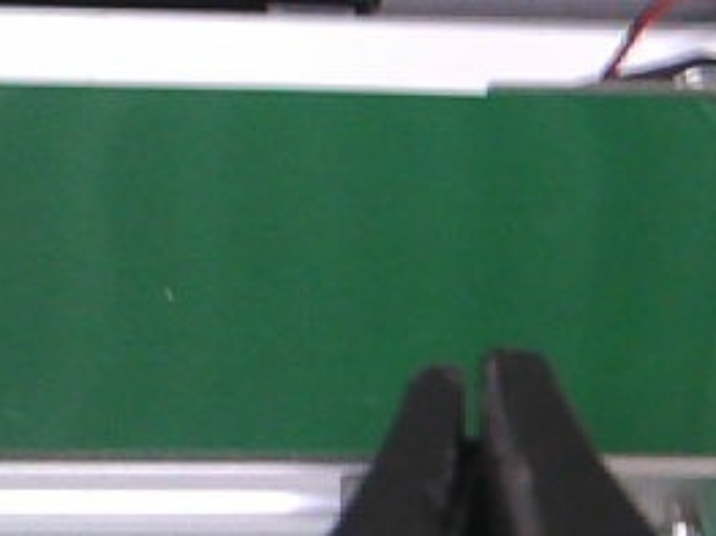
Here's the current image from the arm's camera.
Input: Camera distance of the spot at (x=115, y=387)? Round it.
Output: About 29 centimetres from the camera.
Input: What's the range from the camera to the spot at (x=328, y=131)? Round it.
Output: 37 centimetres or so.
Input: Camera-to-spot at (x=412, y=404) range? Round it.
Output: Close to 11 centimetres.
